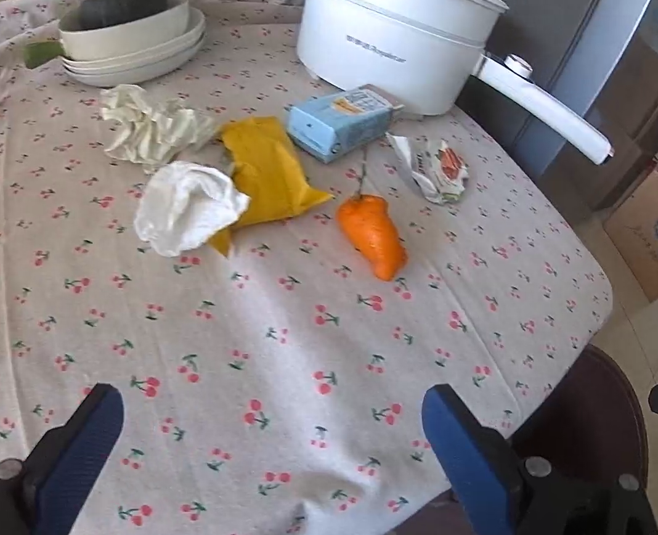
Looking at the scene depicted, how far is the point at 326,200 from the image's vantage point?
0.965ft

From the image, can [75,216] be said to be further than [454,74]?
No

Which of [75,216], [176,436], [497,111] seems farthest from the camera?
[497,111]

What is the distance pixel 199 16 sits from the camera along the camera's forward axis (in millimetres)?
351

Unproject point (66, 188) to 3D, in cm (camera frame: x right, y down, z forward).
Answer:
(-20.7, -6.7, 24.7)

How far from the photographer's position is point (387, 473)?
18.2 centimetres

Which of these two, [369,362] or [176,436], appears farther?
[369,362]

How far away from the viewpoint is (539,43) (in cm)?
43.6

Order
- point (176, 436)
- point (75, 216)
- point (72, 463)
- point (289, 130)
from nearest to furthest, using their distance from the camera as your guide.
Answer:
point (72, 463) < point (176, 436) < point (75, 216) < point (289, 130)

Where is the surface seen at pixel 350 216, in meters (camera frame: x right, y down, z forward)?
(0.016, -0.036, 0.263)

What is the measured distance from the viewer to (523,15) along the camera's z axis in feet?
1.431

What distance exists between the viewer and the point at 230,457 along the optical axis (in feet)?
0.599

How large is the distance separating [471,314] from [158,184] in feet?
0.794

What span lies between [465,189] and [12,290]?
403mm

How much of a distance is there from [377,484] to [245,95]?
1.187ft

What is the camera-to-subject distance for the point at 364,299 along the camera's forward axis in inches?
9.81

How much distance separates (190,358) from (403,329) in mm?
136

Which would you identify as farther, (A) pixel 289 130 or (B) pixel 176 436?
(A) pixel 289 130

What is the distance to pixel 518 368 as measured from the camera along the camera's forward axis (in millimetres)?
250

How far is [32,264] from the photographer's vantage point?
0.205 meters

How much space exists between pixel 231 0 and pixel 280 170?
0.375 metres

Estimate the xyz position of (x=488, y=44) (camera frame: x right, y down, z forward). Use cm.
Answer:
(28.1, -37.0, 51.8)

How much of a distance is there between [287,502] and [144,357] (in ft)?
0.381
